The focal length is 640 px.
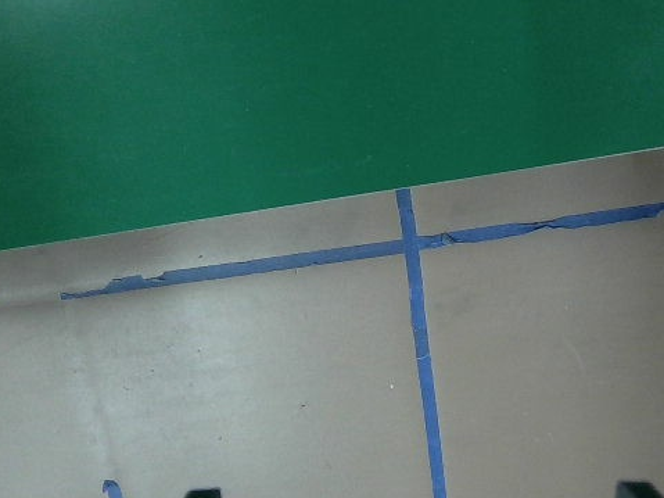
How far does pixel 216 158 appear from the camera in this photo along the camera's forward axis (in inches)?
14.59

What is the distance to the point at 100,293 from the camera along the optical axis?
1.525 ft

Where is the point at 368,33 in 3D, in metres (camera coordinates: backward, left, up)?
(-0.354, -0.020, 0.118)

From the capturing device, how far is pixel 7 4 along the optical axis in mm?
362

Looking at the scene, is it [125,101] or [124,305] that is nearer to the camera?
[125,101]

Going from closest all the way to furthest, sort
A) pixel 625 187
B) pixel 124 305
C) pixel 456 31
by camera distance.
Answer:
pixel 456 31 → pixel 625 187 → pixel 124 305

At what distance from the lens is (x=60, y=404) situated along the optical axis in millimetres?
483

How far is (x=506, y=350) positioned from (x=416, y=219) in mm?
118

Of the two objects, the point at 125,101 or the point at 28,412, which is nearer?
the point at 125,101

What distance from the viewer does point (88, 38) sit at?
363 millimetres

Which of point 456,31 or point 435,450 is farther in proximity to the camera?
point 435,450

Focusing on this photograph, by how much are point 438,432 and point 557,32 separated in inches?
11.40

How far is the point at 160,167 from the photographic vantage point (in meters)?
0.373

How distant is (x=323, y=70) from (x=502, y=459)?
0.315 meters

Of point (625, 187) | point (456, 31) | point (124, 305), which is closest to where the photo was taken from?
point (456, 31)

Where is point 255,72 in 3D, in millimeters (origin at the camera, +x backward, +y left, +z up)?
(-361, 42, 98)

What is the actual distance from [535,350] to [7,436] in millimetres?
397

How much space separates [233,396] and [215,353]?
0.036 m

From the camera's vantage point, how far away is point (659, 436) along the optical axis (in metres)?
0.468

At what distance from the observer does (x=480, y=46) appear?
35.2cm

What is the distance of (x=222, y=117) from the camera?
1.202ft

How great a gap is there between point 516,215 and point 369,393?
6.58 inches

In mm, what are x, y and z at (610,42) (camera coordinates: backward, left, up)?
(-348, -154, 114)
